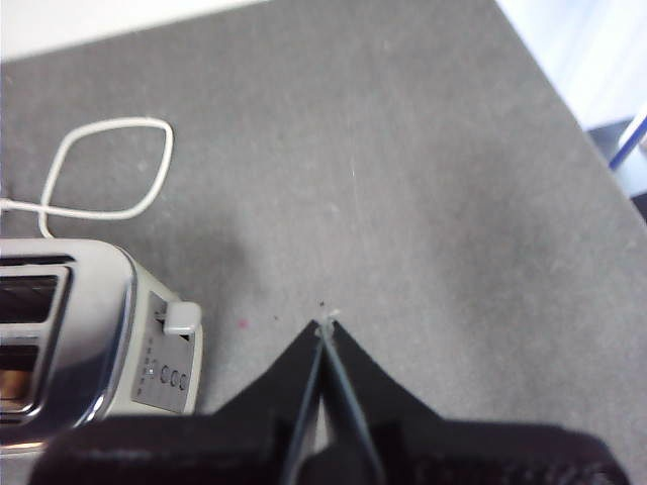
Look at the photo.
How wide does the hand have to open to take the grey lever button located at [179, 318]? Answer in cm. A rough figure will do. 3 cm
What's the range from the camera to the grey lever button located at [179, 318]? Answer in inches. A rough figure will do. 14 in
